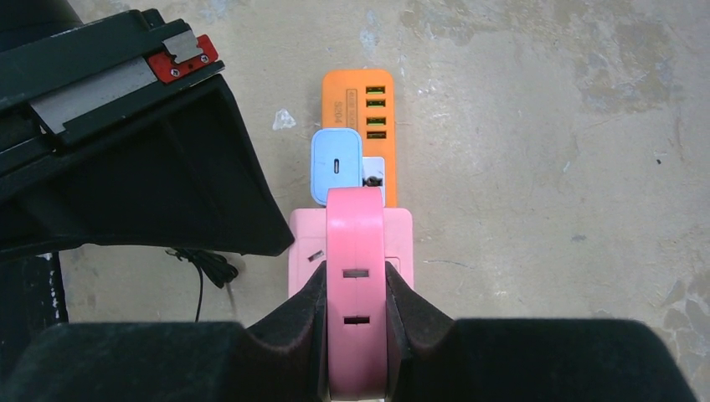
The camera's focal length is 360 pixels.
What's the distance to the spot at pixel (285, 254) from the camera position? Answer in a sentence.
The camera's distance to the spot at pixel (285, 254) comes out to 26.0 centimeters.
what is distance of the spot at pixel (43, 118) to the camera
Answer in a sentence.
Looking through the camera, the spot at pixel (43, 118) is about 8.7 centimeters away.
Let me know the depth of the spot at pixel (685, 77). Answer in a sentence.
The spot at pixel (685, 77) is at a depth of 27.9 centimeters.
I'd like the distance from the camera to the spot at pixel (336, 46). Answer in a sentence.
The estimated depth of the spot at pixel (336, 46) from the camera is 28.0 centimeters.
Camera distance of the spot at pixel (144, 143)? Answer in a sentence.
Relative to the camera, the spot at pixel (144, 143) sits at a depth of 11.6 centimeters.
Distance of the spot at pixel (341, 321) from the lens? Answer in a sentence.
The spot at pixel (341, 321) appears at a camera distance of 9.8 centimeters.
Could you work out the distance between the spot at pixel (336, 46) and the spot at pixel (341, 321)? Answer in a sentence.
The actual distance between the spot at pixel (336, 46) and the spot at pixel (341, 321) is close to 23.9 centimeters.
